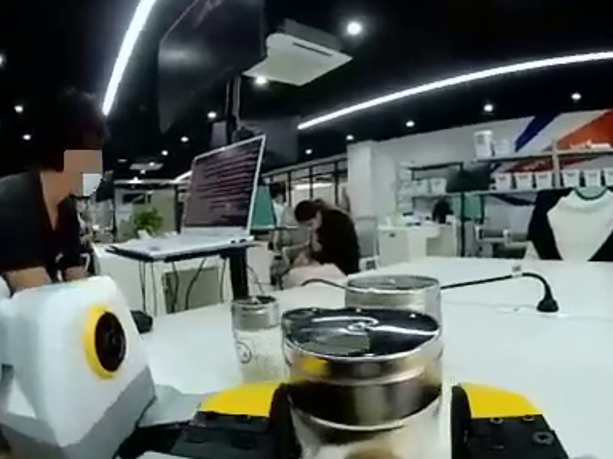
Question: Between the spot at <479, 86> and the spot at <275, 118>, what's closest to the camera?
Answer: the spot at <275, 118>

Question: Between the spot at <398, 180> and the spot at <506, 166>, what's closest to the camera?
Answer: the spot at <506, 166>

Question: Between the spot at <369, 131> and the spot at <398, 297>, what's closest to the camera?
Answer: the spot at <398, 297>

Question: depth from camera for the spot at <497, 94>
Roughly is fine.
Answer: 4.5 metres

